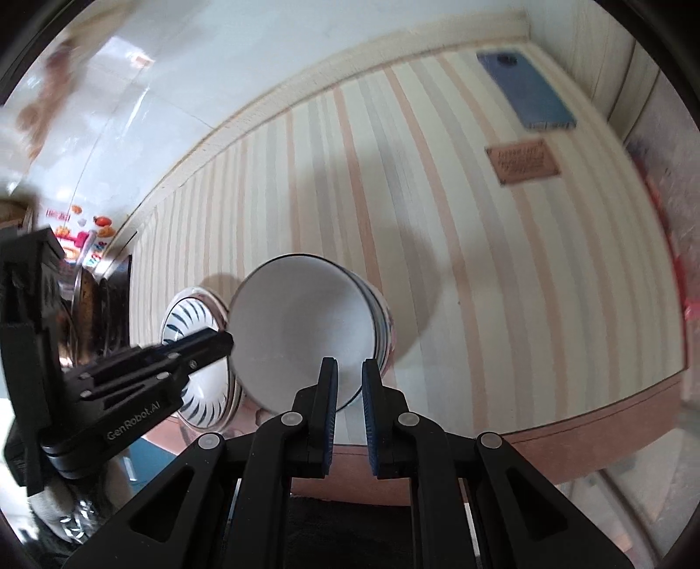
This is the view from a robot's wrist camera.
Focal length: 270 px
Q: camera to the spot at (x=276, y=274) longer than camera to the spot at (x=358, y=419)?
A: No
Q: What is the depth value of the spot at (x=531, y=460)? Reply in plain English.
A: I'd say 17 centimeters.
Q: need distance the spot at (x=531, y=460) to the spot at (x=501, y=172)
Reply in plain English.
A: About 28 centimeters.
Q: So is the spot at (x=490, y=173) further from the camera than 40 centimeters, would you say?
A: No
